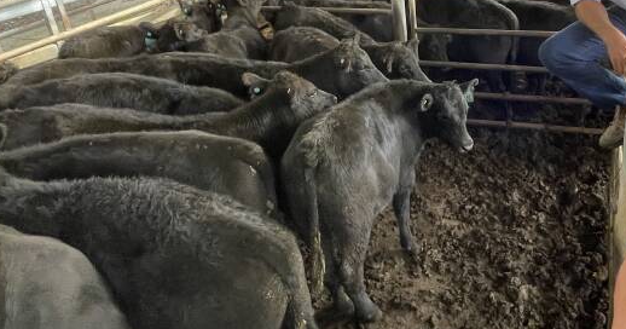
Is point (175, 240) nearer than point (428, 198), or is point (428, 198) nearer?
point (175, 240)

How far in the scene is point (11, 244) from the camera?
3.07 metres

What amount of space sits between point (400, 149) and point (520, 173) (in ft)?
5.38

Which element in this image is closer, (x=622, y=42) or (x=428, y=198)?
(x=622, y=42)

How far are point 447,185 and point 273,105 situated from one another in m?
1.97

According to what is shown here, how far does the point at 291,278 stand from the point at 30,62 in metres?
7.07

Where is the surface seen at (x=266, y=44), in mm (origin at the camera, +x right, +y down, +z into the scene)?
(-444, -1347, 6973)

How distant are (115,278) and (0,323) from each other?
61 cm

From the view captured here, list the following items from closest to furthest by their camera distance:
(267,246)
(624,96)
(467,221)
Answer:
(267,246) → (624,96) → (467,221)

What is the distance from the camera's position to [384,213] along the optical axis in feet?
17.8

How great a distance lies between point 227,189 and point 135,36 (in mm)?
3777

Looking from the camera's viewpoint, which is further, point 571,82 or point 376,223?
point 376,223

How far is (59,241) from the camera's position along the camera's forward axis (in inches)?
129

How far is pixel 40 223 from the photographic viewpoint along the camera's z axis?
347cm

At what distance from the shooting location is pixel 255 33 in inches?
281

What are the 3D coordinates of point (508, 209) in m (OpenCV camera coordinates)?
(1.73, 0.40, 4.96)

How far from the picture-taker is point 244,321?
2.91 m

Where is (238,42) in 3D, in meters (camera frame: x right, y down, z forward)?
(-0.72, -1.30, 6.75)

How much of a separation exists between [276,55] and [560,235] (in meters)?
3.63

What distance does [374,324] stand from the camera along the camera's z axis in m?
4.02

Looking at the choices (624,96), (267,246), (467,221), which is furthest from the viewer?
(467,221)

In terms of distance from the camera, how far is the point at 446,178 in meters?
5.64

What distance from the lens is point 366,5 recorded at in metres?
7.19
